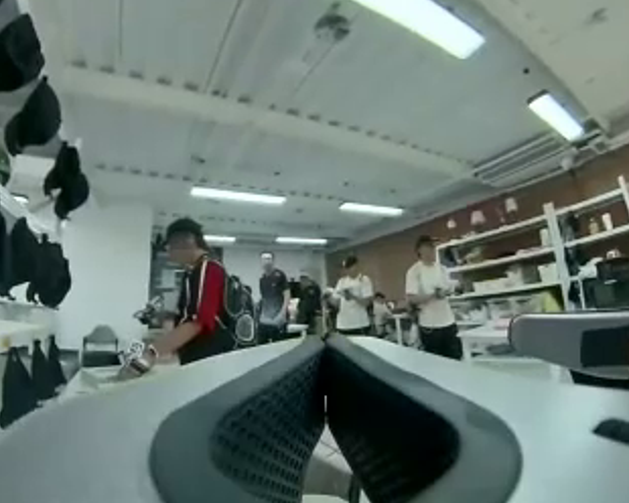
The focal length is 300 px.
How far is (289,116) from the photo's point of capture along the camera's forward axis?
2.651m

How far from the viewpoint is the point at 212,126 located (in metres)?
2.795

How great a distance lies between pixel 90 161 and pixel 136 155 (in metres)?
0.740

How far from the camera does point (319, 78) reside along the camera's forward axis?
7.163 feet

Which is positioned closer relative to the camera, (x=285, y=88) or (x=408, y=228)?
(x=285, y=88)

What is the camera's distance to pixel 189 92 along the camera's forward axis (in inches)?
86.58

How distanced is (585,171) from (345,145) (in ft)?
10.363

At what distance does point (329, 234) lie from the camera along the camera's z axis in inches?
211.23

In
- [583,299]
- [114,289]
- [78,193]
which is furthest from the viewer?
[114,289]

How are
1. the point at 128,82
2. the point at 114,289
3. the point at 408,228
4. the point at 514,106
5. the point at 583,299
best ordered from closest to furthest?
the point at 128,82 < the point at 514,106 < the point at 583,299 < the point at 114,289 < the point at 408,228

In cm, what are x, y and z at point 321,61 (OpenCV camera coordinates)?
(5.5, -141.2, 200.7)

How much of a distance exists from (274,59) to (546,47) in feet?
6.705

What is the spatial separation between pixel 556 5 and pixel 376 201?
12.130 ft

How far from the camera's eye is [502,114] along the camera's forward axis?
272.9 cm

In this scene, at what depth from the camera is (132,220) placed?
15.035ft

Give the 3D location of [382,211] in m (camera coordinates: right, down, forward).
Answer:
(1.056, -0.596, 4.673)

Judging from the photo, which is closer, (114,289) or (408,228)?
(114,289)

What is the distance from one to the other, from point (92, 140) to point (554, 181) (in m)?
5.786

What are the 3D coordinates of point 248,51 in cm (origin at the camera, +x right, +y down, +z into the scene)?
(-48.2, -140.8, 185.7)

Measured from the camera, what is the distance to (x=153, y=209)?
483.8 centimetres

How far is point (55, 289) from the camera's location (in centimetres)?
111.6

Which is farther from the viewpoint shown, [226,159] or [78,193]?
[226,159]

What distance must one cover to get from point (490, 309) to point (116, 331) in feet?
17.799
